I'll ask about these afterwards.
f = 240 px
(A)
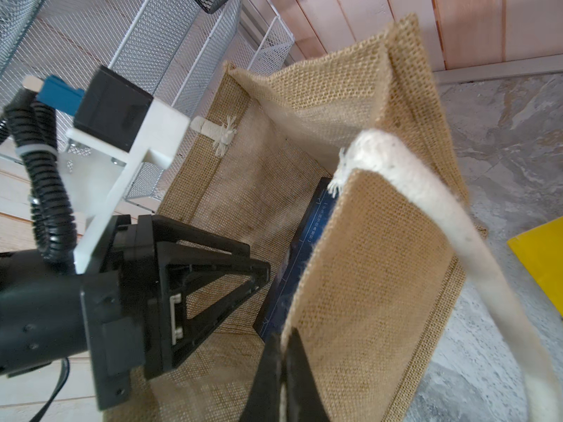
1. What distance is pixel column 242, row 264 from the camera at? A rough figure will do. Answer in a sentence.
From the lens, pixel column 242, row 264 is about 160 mm away.
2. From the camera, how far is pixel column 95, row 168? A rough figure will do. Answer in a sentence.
In this image, the depth of pixel column 95, row 168 is roughly 123 mm.
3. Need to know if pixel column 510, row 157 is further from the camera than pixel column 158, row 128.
Yes.
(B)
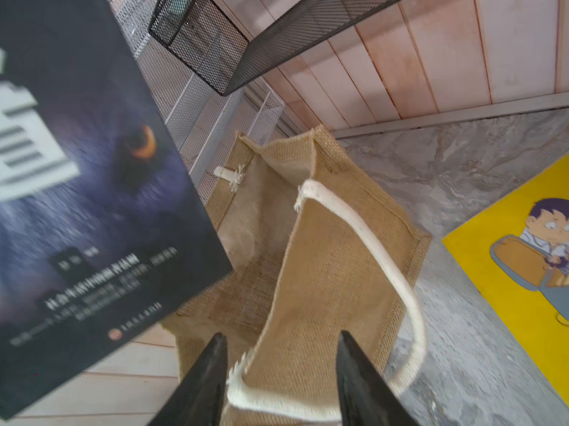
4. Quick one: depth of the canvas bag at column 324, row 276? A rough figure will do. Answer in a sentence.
The depth of the canvas bag at column 324, row 276 is 225 mm.
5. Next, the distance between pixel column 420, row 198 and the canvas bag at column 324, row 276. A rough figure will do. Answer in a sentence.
Pixel column 420, row 198 and the canvas bag at column 324, row 276 are 229 mm apart.
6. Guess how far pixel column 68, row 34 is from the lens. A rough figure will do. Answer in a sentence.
In this image, the depth of pixel column 68, row 34 is roughly 109 mm.
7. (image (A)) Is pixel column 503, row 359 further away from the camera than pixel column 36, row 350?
Yes.
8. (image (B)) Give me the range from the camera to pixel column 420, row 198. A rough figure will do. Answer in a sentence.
Measured from the camera, pixel column 420, row 198 is 361 mm away.
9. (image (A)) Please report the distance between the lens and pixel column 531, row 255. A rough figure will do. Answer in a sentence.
The z-distance from the camera to pixel column 531, row 255 is 205 mm.
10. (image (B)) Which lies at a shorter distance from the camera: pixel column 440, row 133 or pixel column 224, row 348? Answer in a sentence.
Looking at pixel column 440, row 133 and pixel column 224, row 348, what sits nearer the lens is pixel column 224, row 348.
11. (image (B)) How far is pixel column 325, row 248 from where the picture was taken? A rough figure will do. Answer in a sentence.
From the lens, pixel column 325, row 248 is about 217 mm away.
